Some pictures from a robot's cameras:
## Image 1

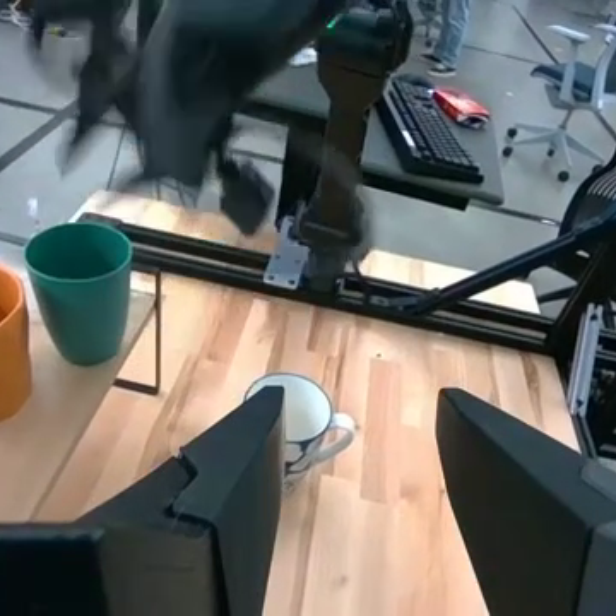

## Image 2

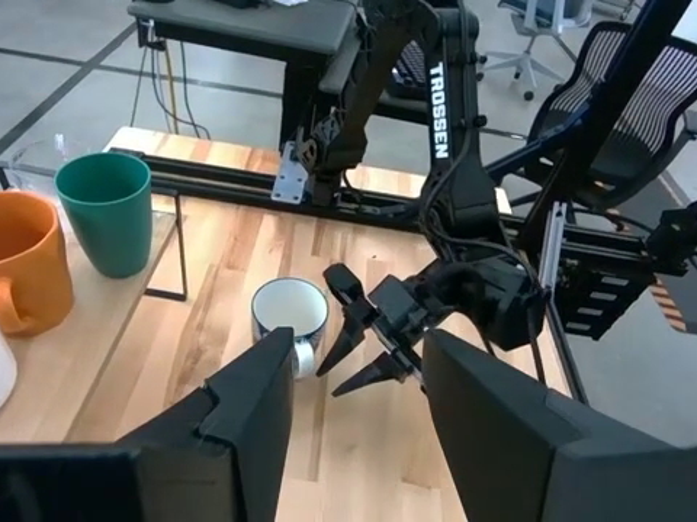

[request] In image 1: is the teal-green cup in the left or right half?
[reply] left
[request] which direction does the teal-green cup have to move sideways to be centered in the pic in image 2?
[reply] right
